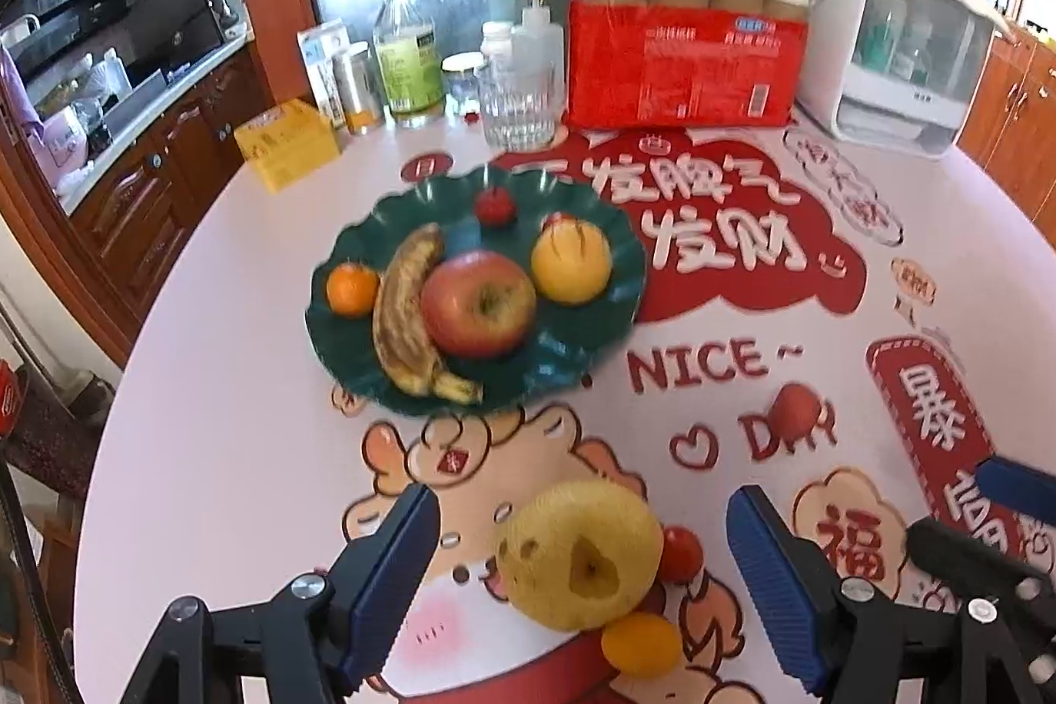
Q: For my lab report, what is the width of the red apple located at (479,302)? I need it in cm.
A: Approx. 6.5 centimeters.
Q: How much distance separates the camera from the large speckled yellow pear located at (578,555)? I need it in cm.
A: Approx. 18.2 centimeters.
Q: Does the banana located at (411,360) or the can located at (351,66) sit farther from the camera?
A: The can.
